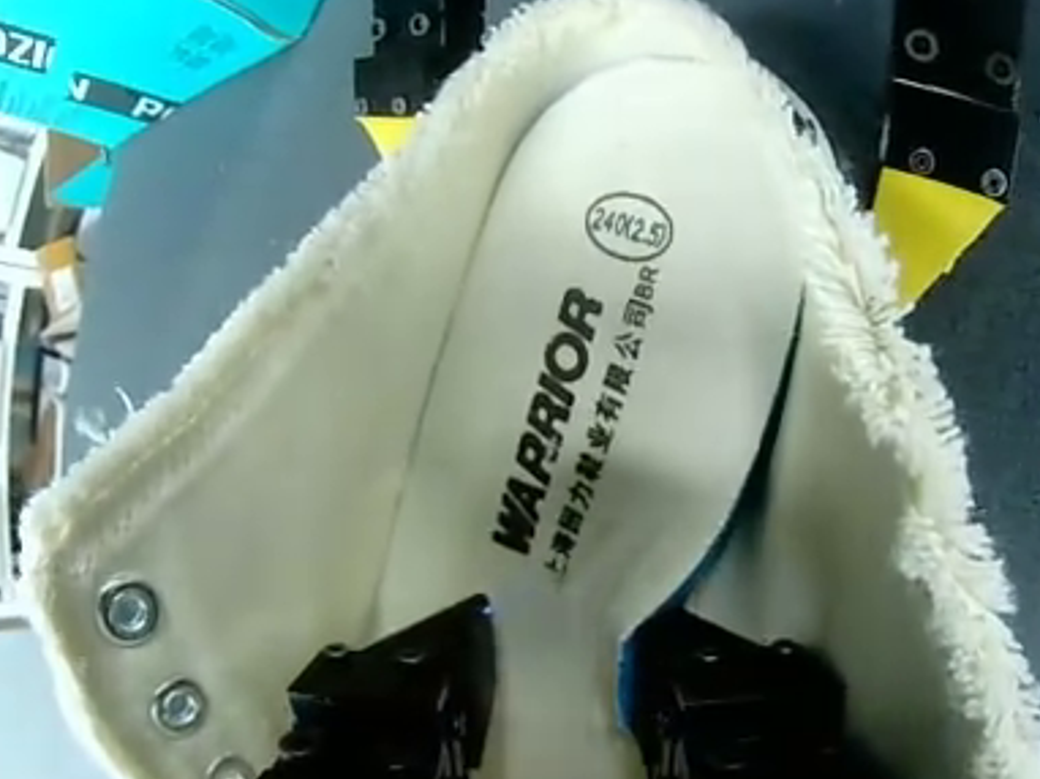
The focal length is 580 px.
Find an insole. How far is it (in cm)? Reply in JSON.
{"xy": [616, 341], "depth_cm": 9.2}
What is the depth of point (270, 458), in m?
0.075
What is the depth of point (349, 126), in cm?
17.1
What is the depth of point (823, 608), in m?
0.071
